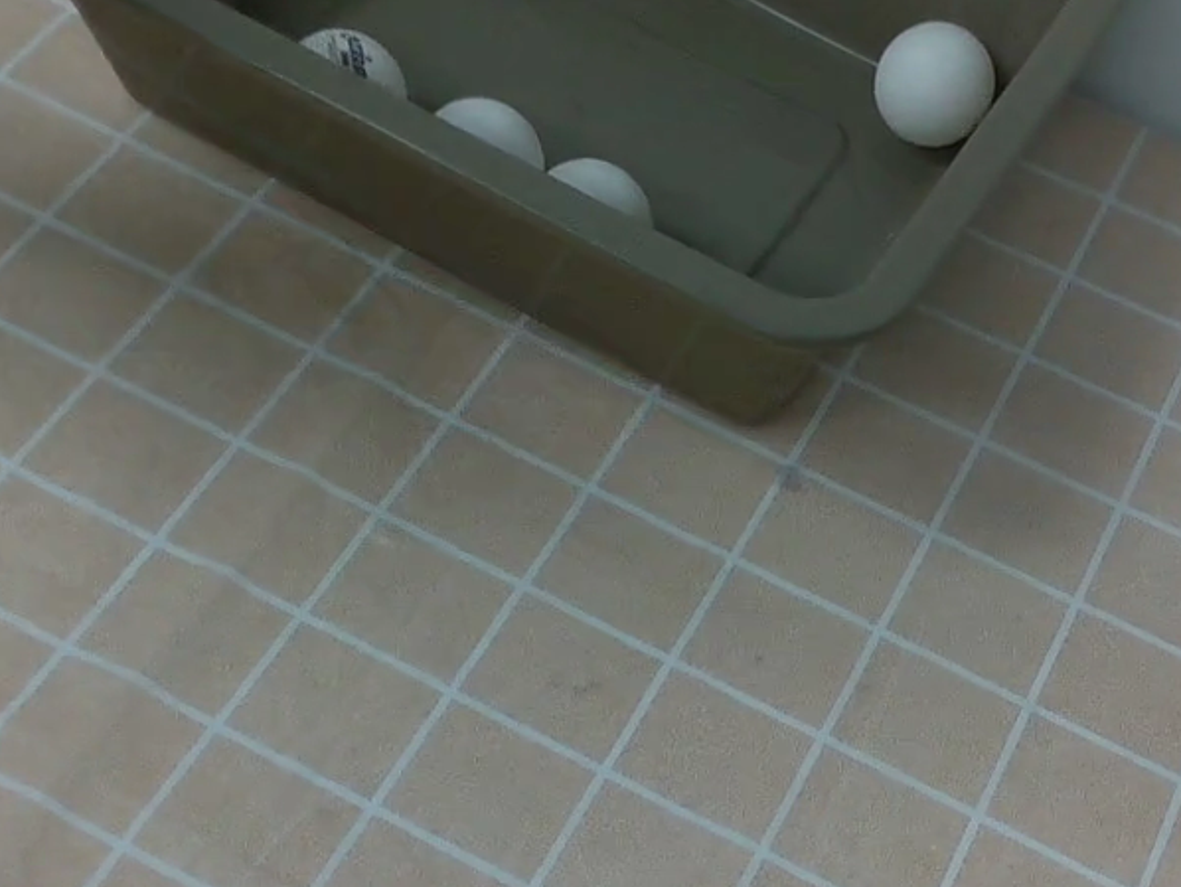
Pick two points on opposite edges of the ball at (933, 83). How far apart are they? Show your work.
Physical span ≈ 3.9 cm
Edges: (890, 127), (978, 39)
Span in the image = sqrt((978 - 890)^2 + (127 - 39)^2) = 124 px
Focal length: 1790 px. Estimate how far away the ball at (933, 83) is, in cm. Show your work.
Distance = focal length * physical span / span in the image = 1790 * 3.9 / 124 = 56.3 cm
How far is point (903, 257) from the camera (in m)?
0.468
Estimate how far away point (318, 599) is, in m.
0.497
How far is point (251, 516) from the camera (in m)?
0.507
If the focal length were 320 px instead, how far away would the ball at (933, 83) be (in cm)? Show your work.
Distance = focal length * physical span / span in the image = 320 * 3.9 / 124 = 10.1 cm
